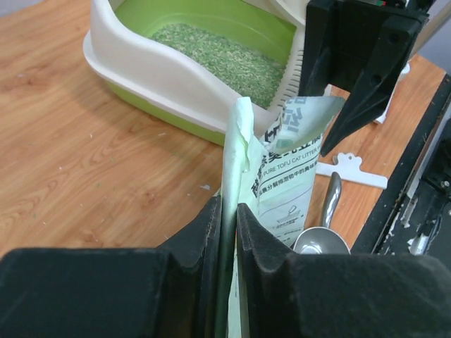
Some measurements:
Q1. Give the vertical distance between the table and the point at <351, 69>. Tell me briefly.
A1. The point at <351, 69> is 21 cm above the table.

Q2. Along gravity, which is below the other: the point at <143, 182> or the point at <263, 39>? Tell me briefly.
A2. The one that's lower is the point at <143, 182>.

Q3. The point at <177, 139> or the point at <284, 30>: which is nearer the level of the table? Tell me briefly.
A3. The one that's lower is the point at <177, 139>.

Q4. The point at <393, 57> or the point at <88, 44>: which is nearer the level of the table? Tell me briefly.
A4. The one that's lower is the point at <88, 44>.

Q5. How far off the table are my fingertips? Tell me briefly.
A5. The fingertips are 24 cm off the table.

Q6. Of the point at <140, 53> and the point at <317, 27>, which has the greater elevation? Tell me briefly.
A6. Of the point at <140, 53> and the point at <317, 27>, the point at <317, 27> is higher.

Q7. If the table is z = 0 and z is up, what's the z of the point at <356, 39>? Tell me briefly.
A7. Measured up from the table, the point at <356, 39> is at 25 cm.

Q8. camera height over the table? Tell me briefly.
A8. The camera is 38 cm above the table.

